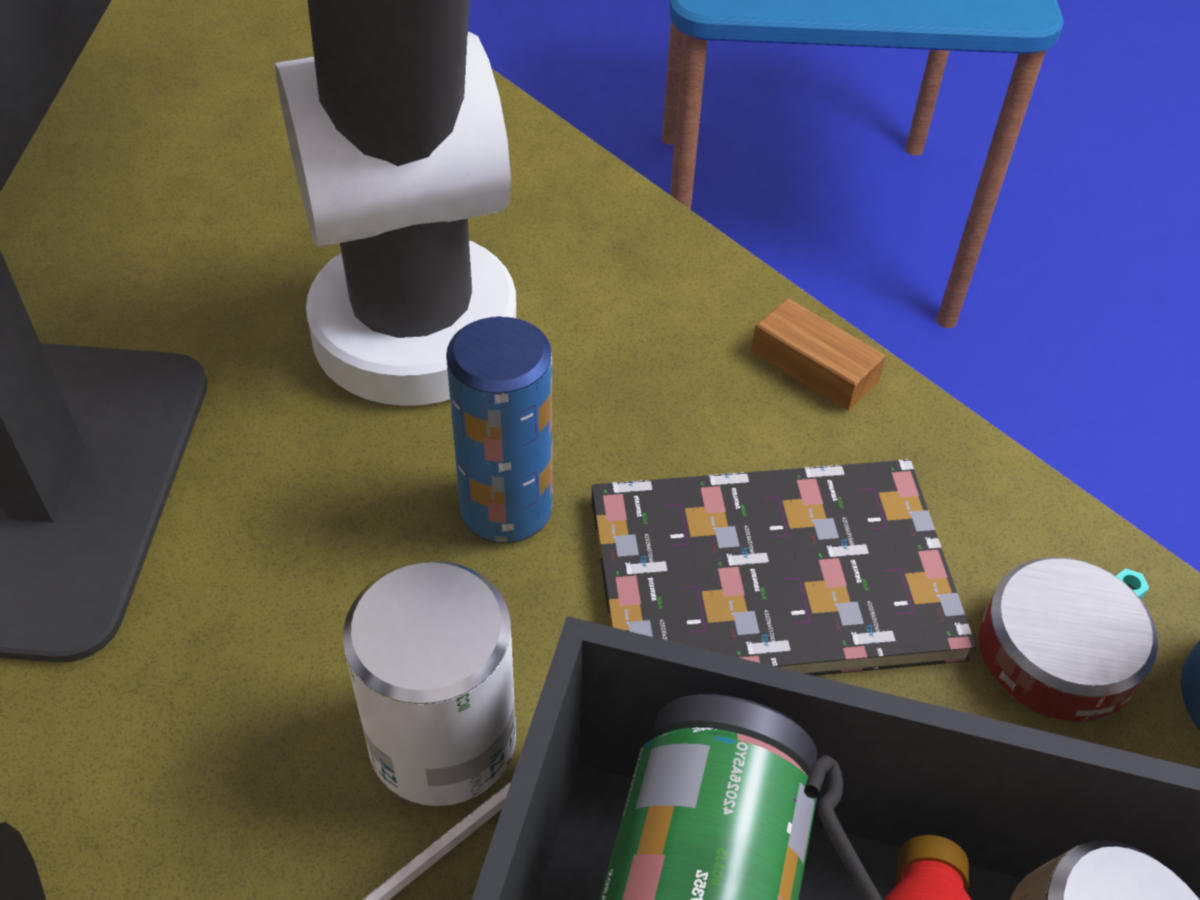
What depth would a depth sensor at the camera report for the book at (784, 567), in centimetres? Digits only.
72.0
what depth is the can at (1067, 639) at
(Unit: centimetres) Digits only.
67.0
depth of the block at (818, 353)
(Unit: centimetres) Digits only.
81.0
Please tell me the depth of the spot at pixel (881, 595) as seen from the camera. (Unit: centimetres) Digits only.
71.0
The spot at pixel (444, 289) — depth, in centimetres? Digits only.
77.9
